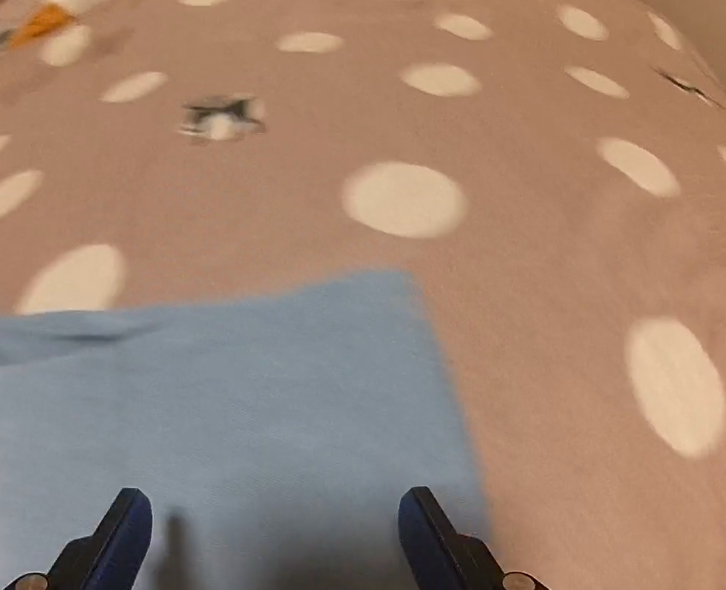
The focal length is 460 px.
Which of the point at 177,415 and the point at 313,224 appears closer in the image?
the point at 177,415

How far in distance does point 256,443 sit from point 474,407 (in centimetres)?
8.5

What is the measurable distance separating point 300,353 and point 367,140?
7.10 inches

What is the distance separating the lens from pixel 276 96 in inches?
14.20

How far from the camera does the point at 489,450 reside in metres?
0.160

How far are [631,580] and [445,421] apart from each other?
0.099 metres

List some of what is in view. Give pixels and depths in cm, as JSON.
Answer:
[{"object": "orange beak", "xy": [43, 21], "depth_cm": 52.3}, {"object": "pants", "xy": [164, 447], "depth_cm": 15.5}]

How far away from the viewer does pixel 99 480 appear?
0.473ft

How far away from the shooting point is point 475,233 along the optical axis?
0.238 m

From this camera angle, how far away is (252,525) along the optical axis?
13.7cm

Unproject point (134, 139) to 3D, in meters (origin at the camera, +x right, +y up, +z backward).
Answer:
(-0.180, 0.137, -0.331)

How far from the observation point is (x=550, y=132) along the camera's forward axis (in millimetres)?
320

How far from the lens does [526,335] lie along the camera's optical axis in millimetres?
195

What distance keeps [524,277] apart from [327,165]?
0.139m

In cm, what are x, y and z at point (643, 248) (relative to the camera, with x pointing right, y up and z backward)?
(17.0, 3.5, -23.7)

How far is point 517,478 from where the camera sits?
0.499 ft

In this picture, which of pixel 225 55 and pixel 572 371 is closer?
pixel 572 371

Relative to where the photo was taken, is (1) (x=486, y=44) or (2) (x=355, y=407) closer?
(2) (x=355, y=407)
